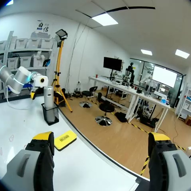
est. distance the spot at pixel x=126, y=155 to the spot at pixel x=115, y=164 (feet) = 3.5
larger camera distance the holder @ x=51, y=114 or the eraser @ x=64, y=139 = holder
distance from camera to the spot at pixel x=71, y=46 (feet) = 7.8
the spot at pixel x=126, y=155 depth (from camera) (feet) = 3.2
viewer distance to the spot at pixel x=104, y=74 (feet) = 13.1
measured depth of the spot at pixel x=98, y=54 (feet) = 10.8
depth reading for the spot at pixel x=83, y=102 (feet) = 8.1
